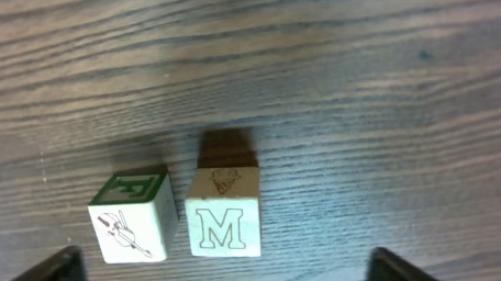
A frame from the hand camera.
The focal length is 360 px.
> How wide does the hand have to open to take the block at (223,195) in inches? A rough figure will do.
1 in.
